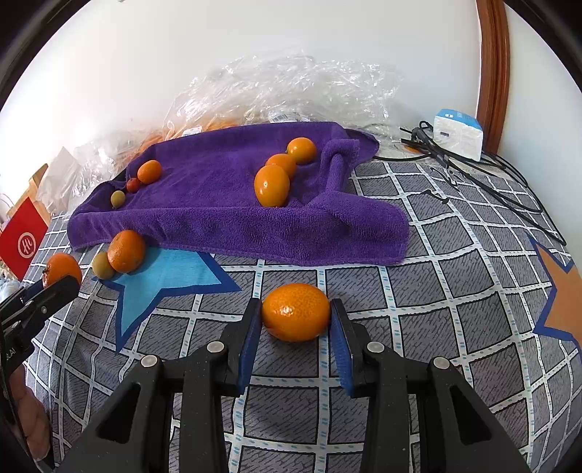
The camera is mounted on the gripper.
1. Any idea how wide the smooth orange fruit is, in mm?
34
2. Give me the depth of the smooth orange fruit. Use mm.
101
